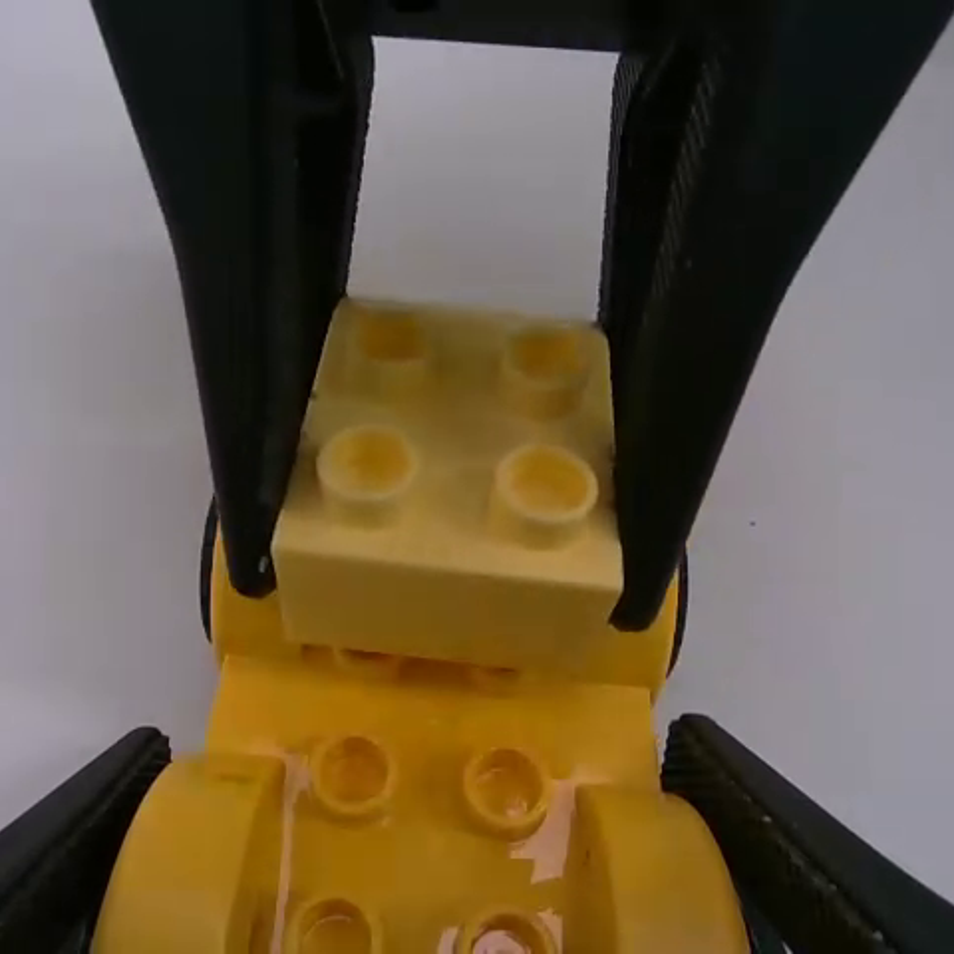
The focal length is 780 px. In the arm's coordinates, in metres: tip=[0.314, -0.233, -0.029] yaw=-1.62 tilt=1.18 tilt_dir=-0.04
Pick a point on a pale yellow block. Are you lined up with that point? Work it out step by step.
Pale yellow block: at (446, 479)
Where the gripper would land if lowered straight down: (416, 766)
Error right in the picture ≈ 0.003 m
Error up in the picture ≈ 0.013 m
Picture right, in the arm's axes = (cos(yaw), sin(yaw)) = (cos(-1.62), sin(-1.62)) = (-0.049, -0.999)
Picture up, in the arm's axes = (-sin(yaw), cos(yaw)) = (0.999, -0.049)
Move = error right · picture right + error up · picture up = 0.003 · (-0.049, -0.999) + 0.013 · (0.999, -0.049) = (0.013, -0.004) m
Goal = tip + move = (0.314, -0.233) + (0.013, -0.004) = (0.327, -0.237) m
Length of the move = √(0.013² + (-0.004)²) = 0.014 m
Lined up (within 0.02 m)? 0.014 < 0.02, so yes
